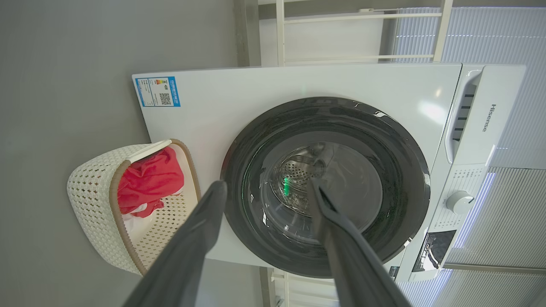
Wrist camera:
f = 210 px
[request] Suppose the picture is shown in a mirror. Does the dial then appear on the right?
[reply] no
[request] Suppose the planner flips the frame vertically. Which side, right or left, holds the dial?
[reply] right
